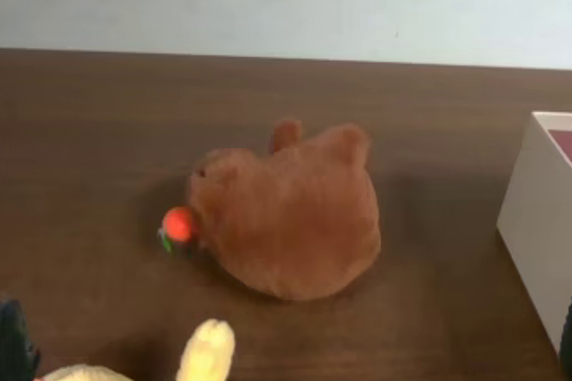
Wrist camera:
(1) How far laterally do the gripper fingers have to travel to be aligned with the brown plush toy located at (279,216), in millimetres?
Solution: left: 12 millimetres
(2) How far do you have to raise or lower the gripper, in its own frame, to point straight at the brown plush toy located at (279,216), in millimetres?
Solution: down: 100 millimetres
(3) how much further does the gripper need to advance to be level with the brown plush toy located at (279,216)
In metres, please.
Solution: 0.176 metres
